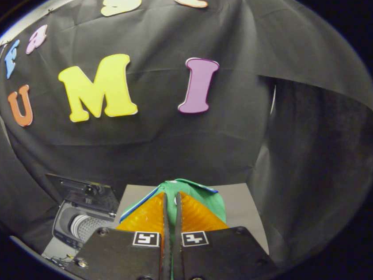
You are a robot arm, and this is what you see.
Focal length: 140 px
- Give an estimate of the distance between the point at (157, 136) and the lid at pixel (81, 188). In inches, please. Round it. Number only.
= 17
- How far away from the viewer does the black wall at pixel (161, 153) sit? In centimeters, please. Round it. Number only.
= 70
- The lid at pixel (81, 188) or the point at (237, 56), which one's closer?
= lid at pixel (81, 188)
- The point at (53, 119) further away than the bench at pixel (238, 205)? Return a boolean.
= true
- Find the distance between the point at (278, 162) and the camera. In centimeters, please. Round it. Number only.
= 57
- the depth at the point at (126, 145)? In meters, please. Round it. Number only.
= 0.65
